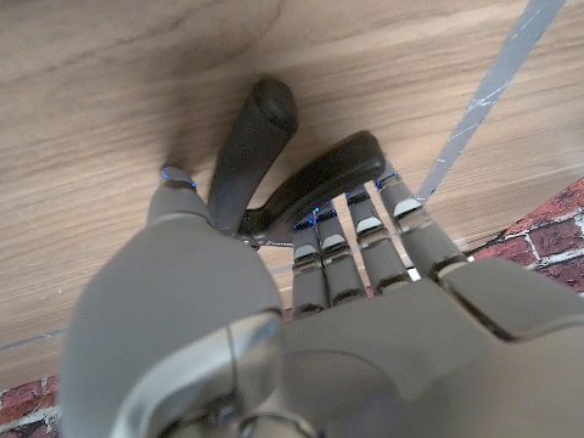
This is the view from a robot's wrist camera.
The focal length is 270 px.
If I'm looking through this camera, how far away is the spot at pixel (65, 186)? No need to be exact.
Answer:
It's about 10 cm away.
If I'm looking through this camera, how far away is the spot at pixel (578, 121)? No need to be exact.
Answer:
It's about 14 cm away.
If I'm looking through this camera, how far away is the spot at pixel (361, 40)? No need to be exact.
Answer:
It's about 8 cm away.
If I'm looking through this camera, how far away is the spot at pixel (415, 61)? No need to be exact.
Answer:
It's about 9 cm away.
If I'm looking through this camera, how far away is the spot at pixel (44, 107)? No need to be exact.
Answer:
It's about 8 cm away.
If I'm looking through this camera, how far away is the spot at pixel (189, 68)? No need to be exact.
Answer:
It's about 8 cm away.
